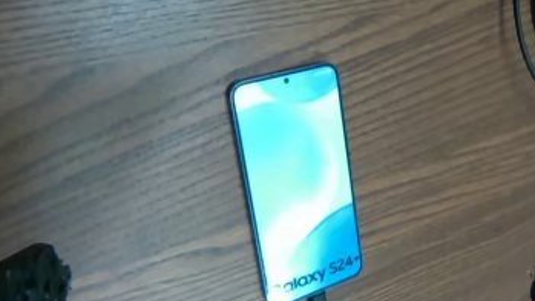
If you want to line up with the phone at (285, 103), is it a left or a right move?
left
Moving forward 0.1m along where it's aimed, does the hand stay short of the phone at (285, 103)?
Yes
